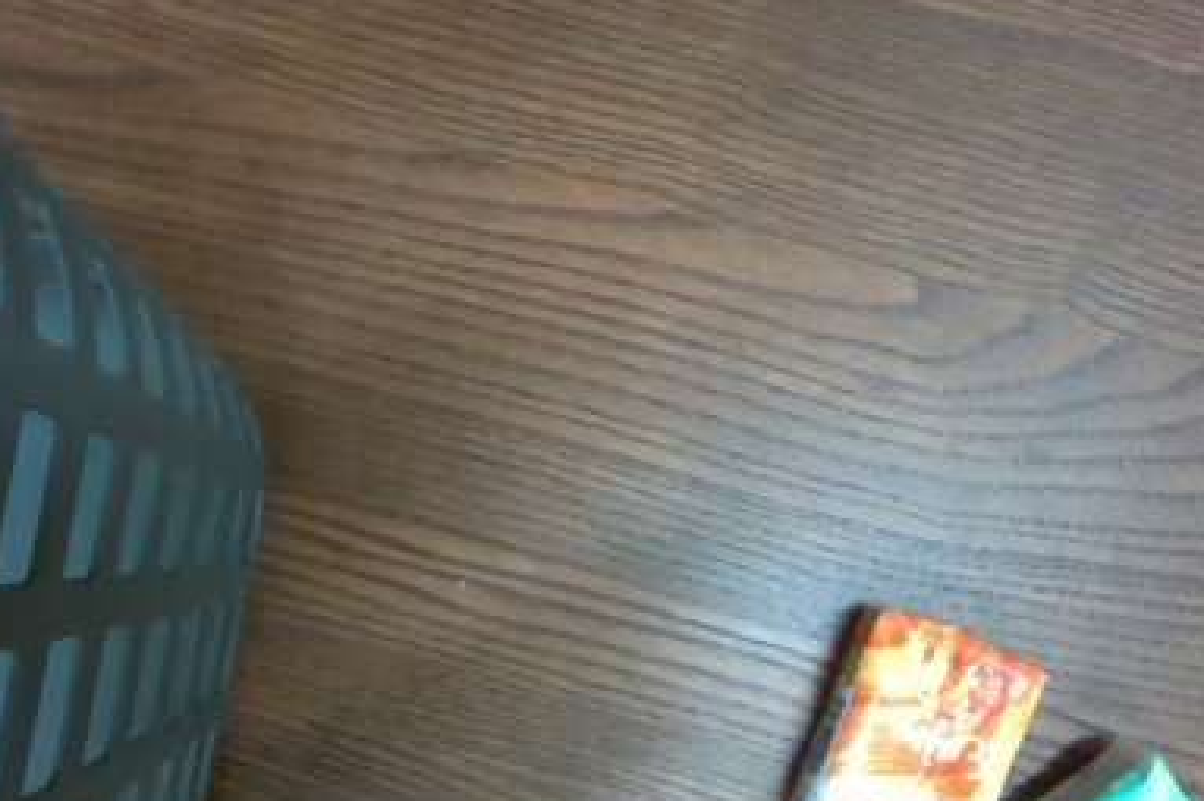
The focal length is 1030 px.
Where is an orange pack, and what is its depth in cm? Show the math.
Position in the image: (938, 695)
Endpoints: (826, 714), (1001, 783)
Size in pixels = sqrt((1001 - 826)^2 + (783 - 714)^2) = 188 px
Physical size: about 5.5 cm
Distance from the camera = focal length * physical size / size in pixels = 1030 * 5.5 / 188 = 30.1 cm
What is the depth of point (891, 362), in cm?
33.3
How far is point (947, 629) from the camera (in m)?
0.31
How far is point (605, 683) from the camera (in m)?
0.33
